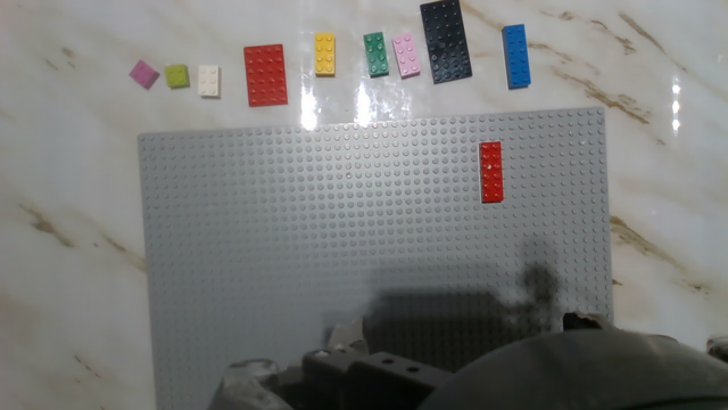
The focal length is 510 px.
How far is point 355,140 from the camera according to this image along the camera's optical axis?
16.33 inches

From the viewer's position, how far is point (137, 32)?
40.1cm

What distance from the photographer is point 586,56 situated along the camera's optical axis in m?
0.414

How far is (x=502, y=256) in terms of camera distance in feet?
1.408

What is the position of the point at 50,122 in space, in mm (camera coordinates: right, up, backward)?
(-252, 68, -406)

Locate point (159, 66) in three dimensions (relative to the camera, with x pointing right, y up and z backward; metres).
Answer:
(-0.165, 0.111, -0.404)

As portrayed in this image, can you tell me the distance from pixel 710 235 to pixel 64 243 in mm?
534

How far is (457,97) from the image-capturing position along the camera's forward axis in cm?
41.4

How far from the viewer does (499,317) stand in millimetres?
435

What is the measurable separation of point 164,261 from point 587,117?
0.363 metres

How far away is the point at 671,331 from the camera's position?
1.454ft

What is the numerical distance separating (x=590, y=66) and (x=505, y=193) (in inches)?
4.75

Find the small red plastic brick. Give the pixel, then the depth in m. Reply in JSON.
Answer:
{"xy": [491, 171], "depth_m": 0.415}

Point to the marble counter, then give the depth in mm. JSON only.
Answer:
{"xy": [69, 229], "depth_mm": 417}

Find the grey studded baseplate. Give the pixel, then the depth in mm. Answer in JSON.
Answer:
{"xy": [340, 229], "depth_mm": 422}

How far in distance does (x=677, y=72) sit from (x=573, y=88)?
8.5 cm

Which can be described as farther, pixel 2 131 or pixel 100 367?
pixel 100 367

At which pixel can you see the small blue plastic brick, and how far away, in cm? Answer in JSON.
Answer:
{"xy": [515, 57], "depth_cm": 40.4}

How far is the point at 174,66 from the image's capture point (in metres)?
0.401
